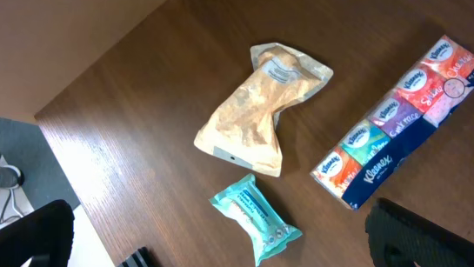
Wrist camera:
Input: sideways offset the teal packet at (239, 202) vs gripper
No need to be exact.
Output: right: 12 millimetres
Input: How far is the fingertip position from the tan pouch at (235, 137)? No need to be exact.
Output: 353 millimetres
